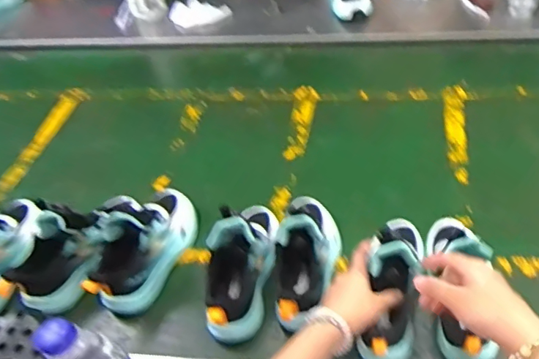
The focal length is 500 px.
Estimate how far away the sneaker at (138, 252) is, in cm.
73.7
